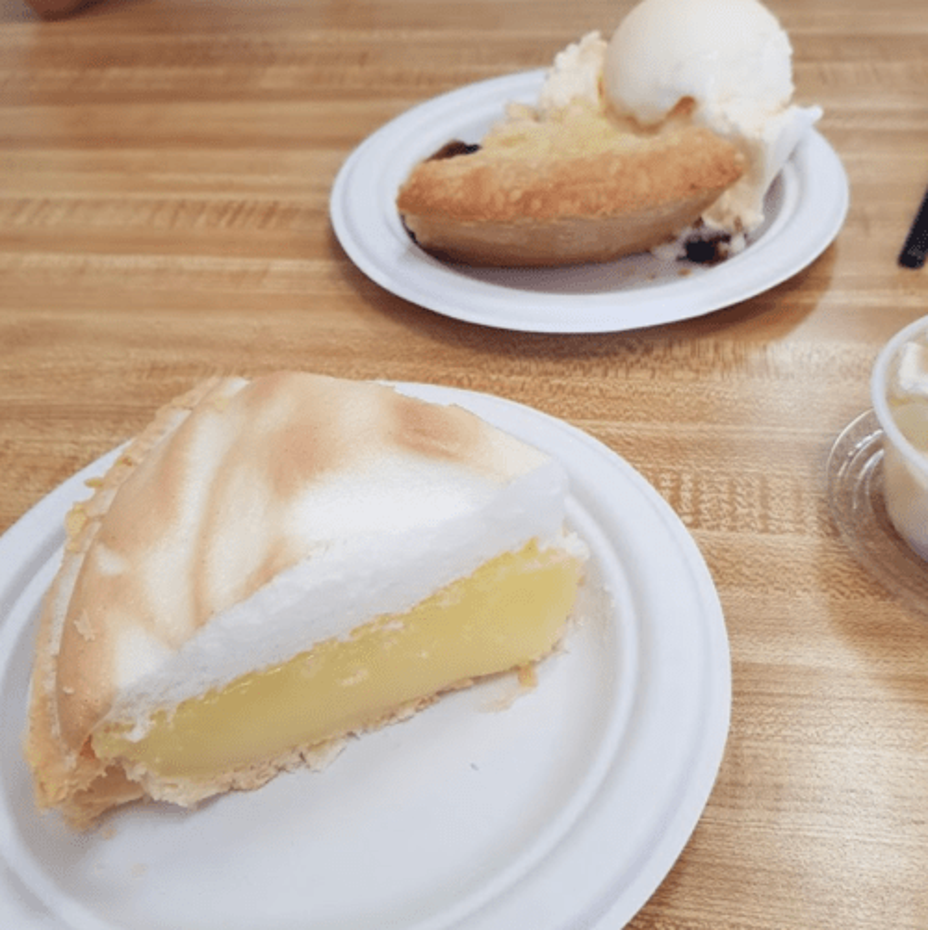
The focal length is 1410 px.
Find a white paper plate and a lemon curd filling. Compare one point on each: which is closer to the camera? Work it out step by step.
White paper plate: pixel (568, 286), depth ~ 42.5 cm
Lemon curd filling: pixel (364, 672), depth ~ 32.0 cm
Depths: 32.0 < 42.5
Answer: lemon curd filling
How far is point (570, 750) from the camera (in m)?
0.310
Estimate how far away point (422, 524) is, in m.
0.307
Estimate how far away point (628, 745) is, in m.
0.301
